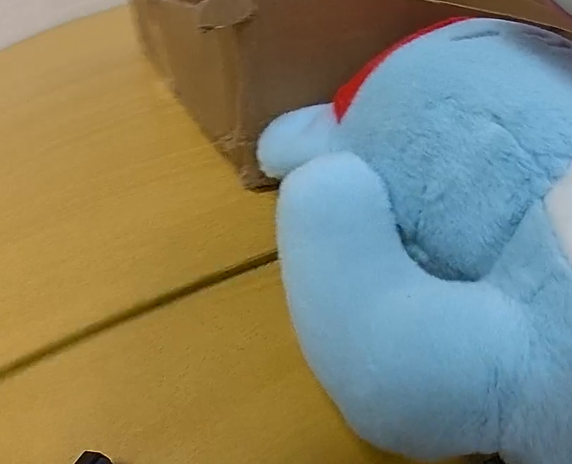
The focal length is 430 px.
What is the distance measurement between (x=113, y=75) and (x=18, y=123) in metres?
0.09

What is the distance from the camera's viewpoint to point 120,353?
120 mm

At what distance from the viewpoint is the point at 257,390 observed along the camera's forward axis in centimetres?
11.3

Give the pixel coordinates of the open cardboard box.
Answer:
(277, 37)

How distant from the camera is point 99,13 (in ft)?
2.23

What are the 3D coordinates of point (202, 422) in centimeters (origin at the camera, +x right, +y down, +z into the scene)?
(-2.3, 5.0, 10.5)

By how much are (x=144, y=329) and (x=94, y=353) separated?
0.02 metres

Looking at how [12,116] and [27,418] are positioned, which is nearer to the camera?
[27,418]

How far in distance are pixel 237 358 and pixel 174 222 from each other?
0.07 metres

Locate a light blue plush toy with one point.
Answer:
[500, 283]

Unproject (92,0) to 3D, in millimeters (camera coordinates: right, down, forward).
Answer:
(-369, -477, 700)

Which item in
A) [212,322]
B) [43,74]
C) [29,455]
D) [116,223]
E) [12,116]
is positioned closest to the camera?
[29,455]

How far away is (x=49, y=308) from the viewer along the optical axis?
0.13m

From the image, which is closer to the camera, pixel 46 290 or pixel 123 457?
pixel 123 457

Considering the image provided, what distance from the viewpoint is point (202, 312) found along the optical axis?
0.13m

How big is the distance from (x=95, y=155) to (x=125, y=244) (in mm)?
87

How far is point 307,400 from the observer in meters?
0.11

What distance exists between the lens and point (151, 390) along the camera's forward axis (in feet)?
0.36

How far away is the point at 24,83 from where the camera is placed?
0.37 meters
